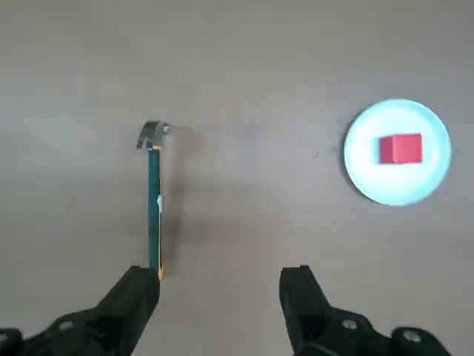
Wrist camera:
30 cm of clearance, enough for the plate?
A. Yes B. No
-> A
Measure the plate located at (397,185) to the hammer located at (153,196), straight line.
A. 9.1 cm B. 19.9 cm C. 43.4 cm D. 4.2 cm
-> C
